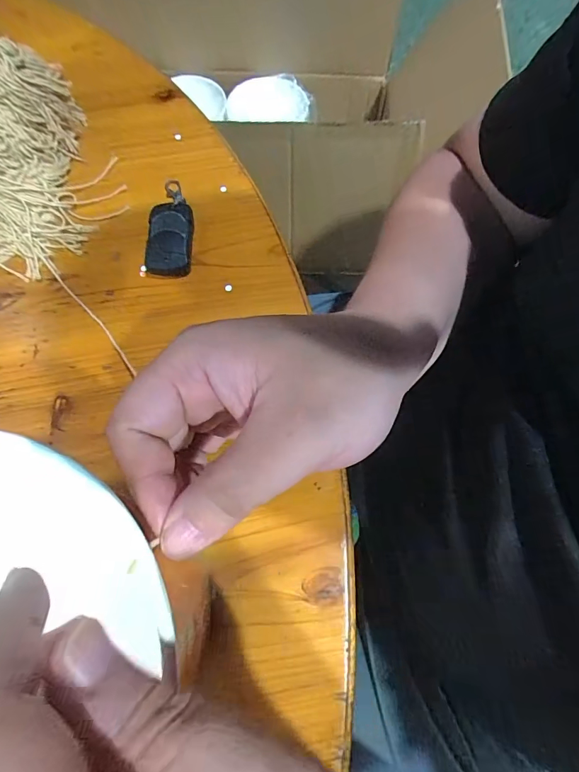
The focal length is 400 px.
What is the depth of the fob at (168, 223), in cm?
32.2
